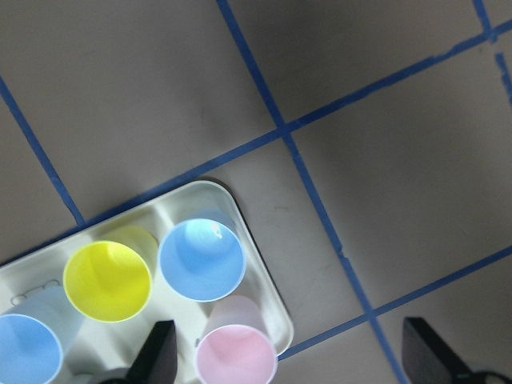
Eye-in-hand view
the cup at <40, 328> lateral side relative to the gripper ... left
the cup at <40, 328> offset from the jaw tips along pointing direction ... 17.3 cm
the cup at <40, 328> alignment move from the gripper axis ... left 21.6 cm / down 8.8 cm
